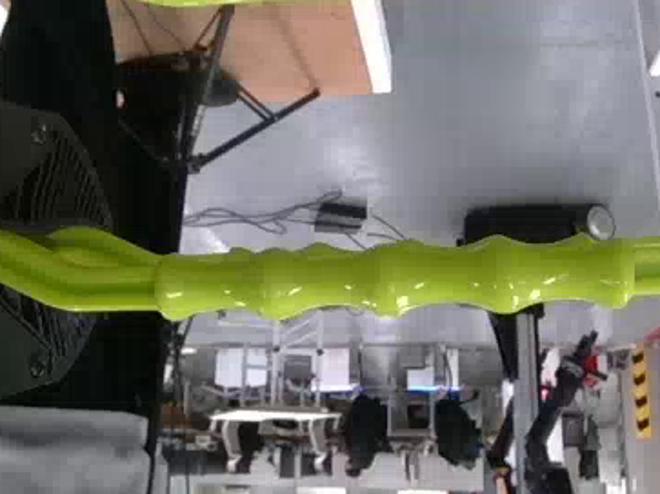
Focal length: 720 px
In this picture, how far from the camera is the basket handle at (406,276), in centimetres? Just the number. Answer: 14.6
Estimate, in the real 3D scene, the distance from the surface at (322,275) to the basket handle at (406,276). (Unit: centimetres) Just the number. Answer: 1.7
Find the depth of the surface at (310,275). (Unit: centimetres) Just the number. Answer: 14.8
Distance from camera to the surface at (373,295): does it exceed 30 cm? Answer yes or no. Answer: no
